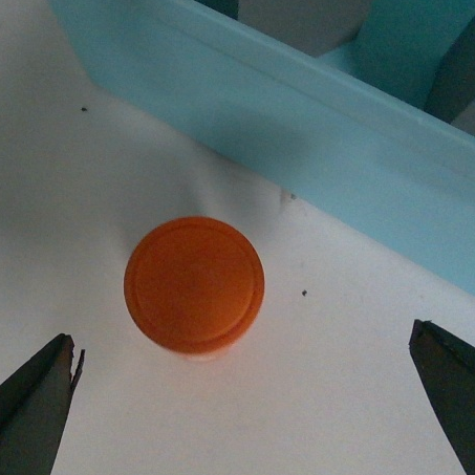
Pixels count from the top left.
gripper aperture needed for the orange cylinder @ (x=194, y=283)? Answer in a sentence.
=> I'd say 4.8 centimeters.
